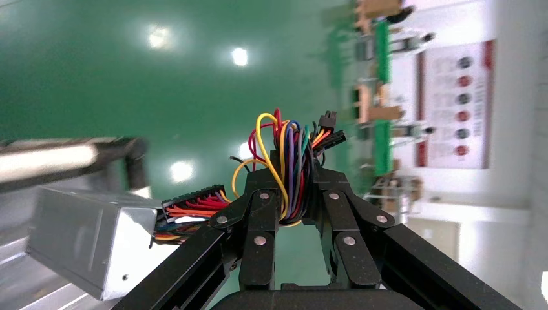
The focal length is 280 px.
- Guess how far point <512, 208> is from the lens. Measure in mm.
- Approximately 3874 mm.
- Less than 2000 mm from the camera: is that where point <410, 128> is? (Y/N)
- N.
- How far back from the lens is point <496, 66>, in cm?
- 363.1 cm, roughly.
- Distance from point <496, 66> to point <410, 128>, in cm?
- 143.6 cm or so.
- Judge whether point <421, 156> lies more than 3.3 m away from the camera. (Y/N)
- Y.
